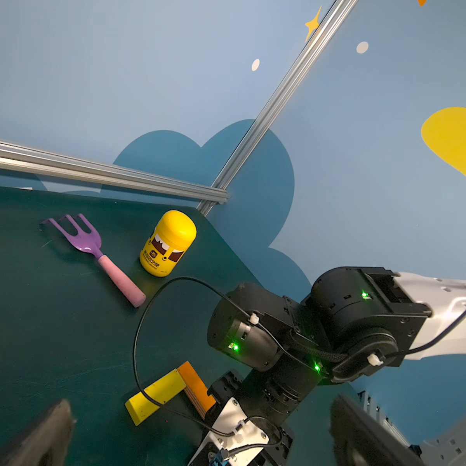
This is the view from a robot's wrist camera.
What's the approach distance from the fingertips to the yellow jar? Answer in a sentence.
Depth-wise, along the approach, the yellow jar lies in front of the fingers by 349 mm.
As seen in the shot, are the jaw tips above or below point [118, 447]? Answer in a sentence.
The jaw tips appear above point [118, 447] in the shot.
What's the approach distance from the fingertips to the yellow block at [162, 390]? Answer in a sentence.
Depth-wise, along the approach, the yellow block at [162, 390] lies in front of the fingers by 164 mm.
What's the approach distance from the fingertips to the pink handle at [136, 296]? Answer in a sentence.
Depth-wise, along the approach, the pink handle lies in front of the fingers by 273 mm.
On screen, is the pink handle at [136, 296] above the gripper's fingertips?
Yes.
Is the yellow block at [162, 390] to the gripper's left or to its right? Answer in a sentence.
To grasp the yellow block at [162, 390], the jaws have to slide left.
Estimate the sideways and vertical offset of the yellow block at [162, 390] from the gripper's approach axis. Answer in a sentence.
The in-plane displacement from the gripper axis to the yellow block at [162, 390] amounts to 50 mm to the left and 220 mm down.
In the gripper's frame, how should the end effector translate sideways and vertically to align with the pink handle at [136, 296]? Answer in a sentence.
The sideways and vertical offset from the gripper's axis to the pink handle at [136, 296] is 102 mm to the left and 162 mm down.
